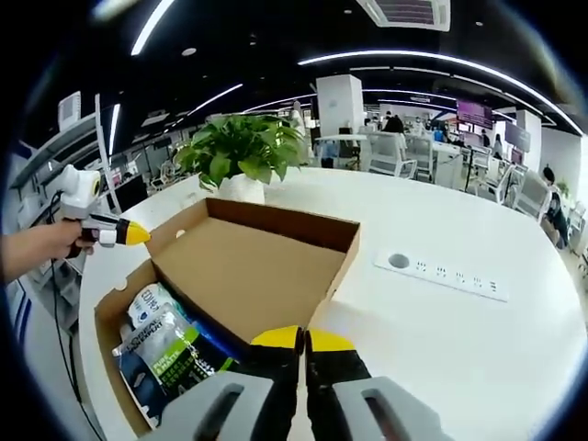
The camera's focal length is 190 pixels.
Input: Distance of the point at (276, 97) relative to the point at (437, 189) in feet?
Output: 19.3
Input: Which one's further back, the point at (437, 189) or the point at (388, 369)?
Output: point at (437, 189)
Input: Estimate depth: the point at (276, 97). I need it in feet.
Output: 15.4
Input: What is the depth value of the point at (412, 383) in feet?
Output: 0.5
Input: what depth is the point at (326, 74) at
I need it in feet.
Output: 12.2
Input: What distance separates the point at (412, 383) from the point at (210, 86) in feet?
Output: 18.5
